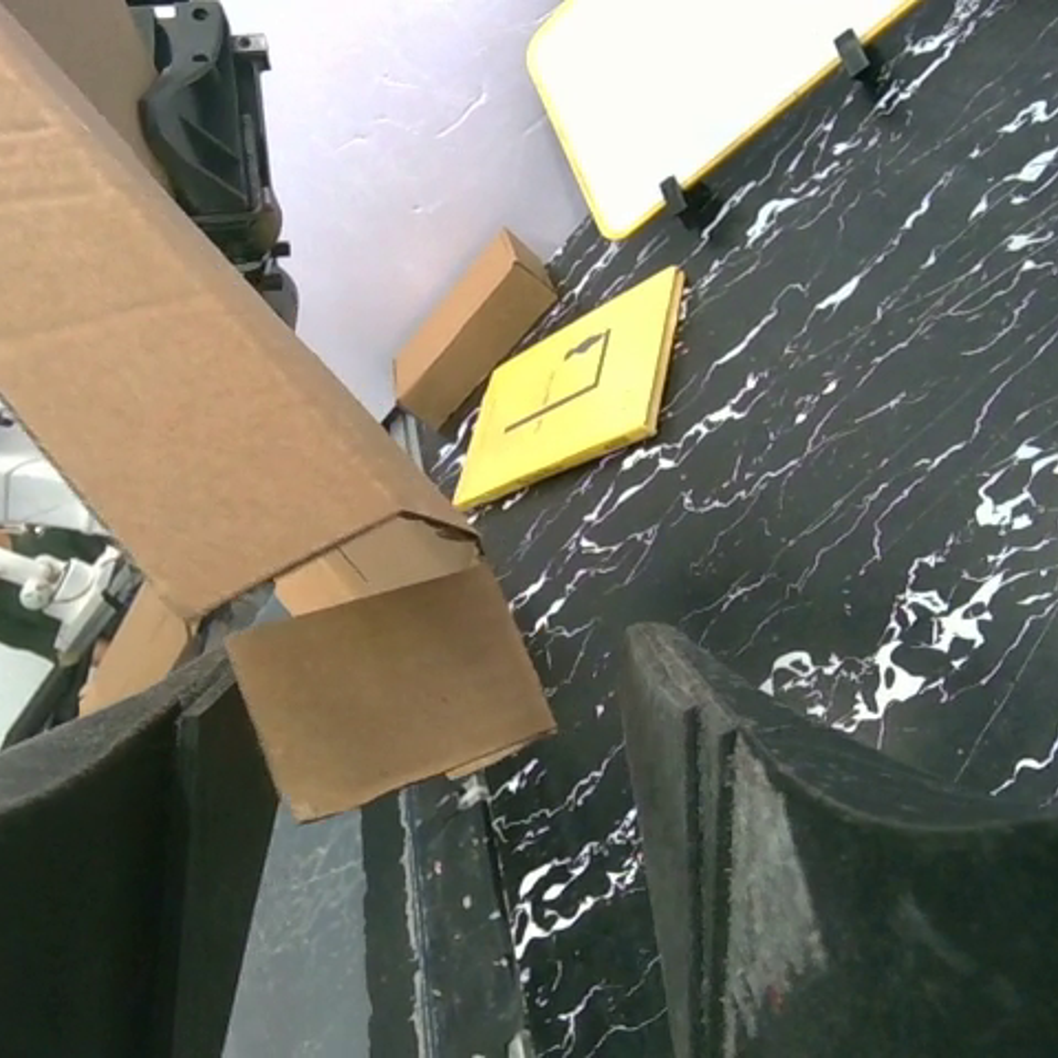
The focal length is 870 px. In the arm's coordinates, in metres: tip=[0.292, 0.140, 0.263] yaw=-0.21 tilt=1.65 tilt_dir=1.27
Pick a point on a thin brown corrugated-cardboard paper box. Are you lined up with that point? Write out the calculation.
Thin brown corrugated-cardboard paper box: pixel (34, 252)
Going straight down, the gripper lands at: (1054, 977)
Error right in the picture ≈ 0.004 m
Error up in the picture ≈ 0.021 m
Picture right, in the arm's axes = (cos(yaw), sin(yaw)) = (cos(-0.21), sin(-0.21)) = (0.978, -0.208)
Picture up, in the arm's axes = (-sin(yaw), cos(yaw)) = (0.208, 0.978)
Move = error right × picture right + error up × picture up = 0.004 × (0.978, -0.208) + 0.021 × (0.208, 0.978) = (0.008, 0.020) m
Target = tip + move = (0.292, 0.140) + (0.008, 0.020) = (0.300, 0.160) m
Distance to move = √(0.008² + 0.020²) = 0.022 m
Lined up (within 0.02 m)? 0.022 ≥ 0.02, so no
